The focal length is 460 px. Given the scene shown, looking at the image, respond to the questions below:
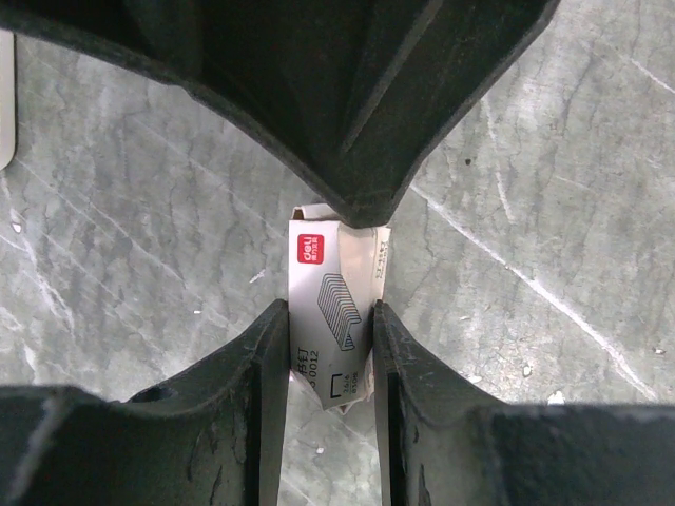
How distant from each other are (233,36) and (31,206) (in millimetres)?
124

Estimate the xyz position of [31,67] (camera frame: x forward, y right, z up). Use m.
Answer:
(0.157, -0.104, 0.063)

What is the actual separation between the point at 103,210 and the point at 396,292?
0.103 meters

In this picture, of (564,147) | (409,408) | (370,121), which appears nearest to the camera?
(409,408)

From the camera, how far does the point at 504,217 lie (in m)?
0.148

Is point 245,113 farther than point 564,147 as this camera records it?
No

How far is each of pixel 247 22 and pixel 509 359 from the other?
0.128 m

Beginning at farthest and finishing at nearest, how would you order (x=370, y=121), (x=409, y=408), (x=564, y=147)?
(x=564, y=147) → (x=370, y=121) → (x=409, y=408)

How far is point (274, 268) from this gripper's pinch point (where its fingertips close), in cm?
2.5

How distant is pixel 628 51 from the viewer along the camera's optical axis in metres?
0.141

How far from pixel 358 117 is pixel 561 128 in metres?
0.085

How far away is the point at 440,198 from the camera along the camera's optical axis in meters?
0.149

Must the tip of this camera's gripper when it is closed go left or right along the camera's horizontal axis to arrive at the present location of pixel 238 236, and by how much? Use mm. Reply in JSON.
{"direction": "left", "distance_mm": 32}

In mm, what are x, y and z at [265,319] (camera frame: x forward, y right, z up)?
(123, -19, -18)

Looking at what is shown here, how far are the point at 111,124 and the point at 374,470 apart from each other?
149 millimetres

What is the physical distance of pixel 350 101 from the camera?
94 mm

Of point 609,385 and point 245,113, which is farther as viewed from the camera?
point 609,385

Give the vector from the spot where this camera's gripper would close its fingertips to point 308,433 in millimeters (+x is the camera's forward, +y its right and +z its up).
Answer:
(8, -9, -44)

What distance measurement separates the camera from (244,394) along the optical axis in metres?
0.076

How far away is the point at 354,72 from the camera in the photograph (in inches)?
3.53

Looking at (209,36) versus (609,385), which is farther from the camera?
(609,385)

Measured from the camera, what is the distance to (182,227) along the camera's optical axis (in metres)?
0.156

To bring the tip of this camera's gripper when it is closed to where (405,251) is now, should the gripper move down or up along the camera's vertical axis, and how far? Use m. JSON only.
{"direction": "up", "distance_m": 0.019}

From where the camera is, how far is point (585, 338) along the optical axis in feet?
0.486

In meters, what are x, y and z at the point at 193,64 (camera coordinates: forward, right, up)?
(0.069, -0.022, 0.028)

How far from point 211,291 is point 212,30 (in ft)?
0.329

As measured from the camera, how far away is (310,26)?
7.9 centimetres
